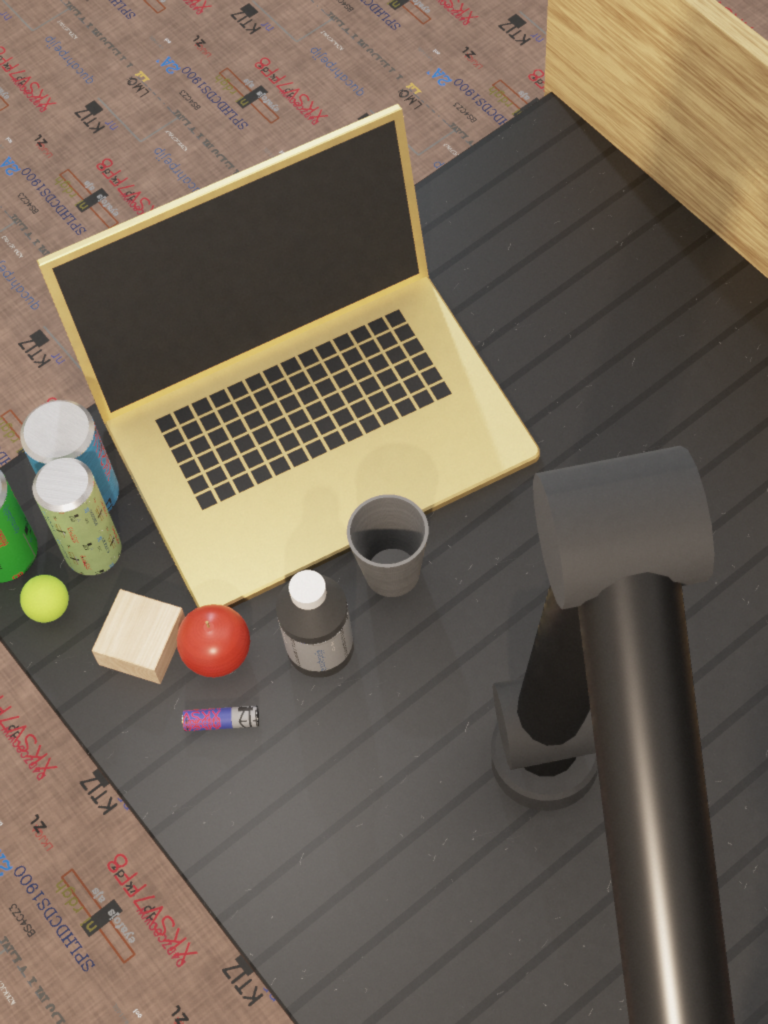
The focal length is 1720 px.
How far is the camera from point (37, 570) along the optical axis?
1588mm

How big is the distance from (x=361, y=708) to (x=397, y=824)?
0.110 meters

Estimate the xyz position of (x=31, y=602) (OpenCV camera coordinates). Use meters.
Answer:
(-0.315, 0.081, 1.530)

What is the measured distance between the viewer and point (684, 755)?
2.827 ft

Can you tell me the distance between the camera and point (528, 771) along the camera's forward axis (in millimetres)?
1435

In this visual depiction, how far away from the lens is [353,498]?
1591 millimetres

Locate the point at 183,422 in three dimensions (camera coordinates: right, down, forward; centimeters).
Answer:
(-19.2, -8.6, 163.9)

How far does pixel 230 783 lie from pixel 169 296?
44.4 centimetres

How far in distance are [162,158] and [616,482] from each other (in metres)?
2.208

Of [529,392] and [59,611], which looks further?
[529,392]

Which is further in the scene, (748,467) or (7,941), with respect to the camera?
(7,941)

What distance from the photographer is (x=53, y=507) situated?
1466mm

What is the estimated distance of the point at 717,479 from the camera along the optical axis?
1.593 metres

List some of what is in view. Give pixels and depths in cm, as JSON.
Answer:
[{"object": "block", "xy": [139, 636], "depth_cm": 151.4}, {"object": "laptop", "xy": [282, 361], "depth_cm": 166.6}]

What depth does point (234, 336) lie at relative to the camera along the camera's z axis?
1.641 meters

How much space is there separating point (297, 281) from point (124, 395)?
197 mm

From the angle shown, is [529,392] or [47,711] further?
[47,711]

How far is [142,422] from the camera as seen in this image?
1.643m
